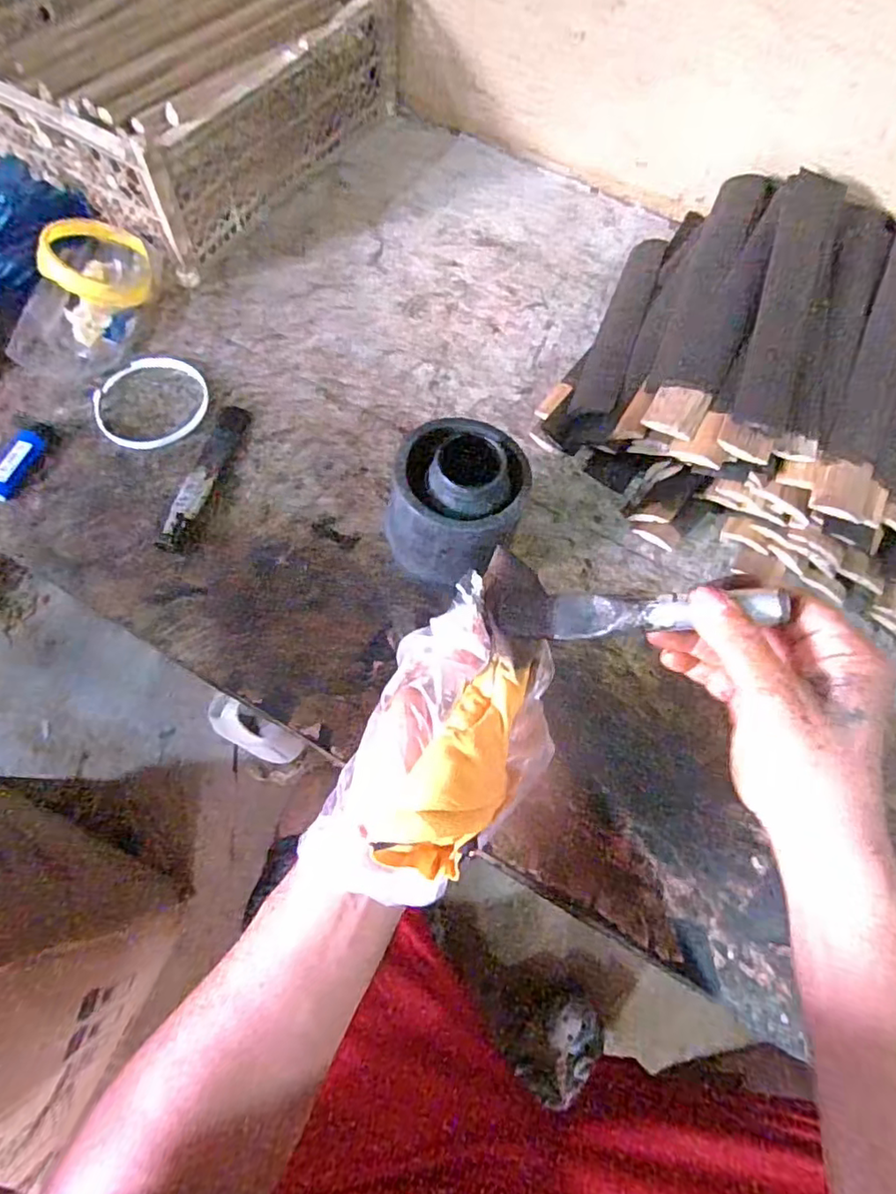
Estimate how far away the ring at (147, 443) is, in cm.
57.0
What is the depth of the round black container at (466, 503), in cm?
47.5
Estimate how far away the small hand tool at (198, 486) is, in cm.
53.4
